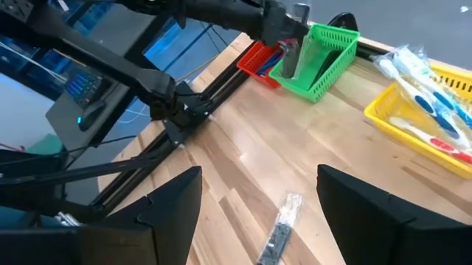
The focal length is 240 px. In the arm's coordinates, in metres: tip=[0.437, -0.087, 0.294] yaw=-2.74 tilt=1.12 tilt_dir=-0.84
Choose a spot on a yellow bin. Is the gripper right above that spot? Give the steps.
Yellow bin: pixel (389, 104)
Going straight down, the gripper lands at: (375, 264)
Error right in the image ≈ 0.092 m
Error up in the image ≈ 0.206 m
Image right, in the arm's axes = (cos(yaw), sin(yaw)) = (cos(-2.74), sin(-2.74)) = (-0.920, -0.391)
Image up, in the arm's axes = (-sin(yaw), cos(yaw)) = (0.391, -0.920)
Move = error right × image right + error up × image up = 0.092 × (-0.920, -0.391) + 0.206 × (0.391, -0.920) = (-0.004, -0.225) m
Goal = tip + move = (0.437, -0.087) + (-0.004, -0.225) = (0.433, -0.312) m
Length of the move = √((-0.004)² + (-0.225)²) = 0.225 m
Lined up (within 0.02 m)? 0.225 ≥ 0.02, so no
